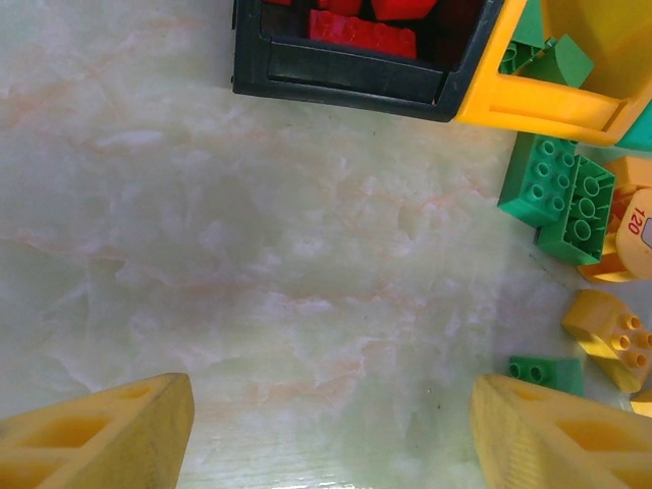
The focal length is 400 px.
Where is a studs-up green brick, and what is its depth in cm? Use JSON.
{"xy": [542, 172], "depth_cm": 24.6}
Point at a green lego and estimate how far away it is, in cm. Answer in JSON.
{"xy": [564, 65], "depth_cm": 24.8}
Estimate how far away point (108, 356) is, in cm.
17.8
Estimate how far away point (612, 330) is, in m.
0.24
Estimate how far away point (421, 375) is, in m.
0.22
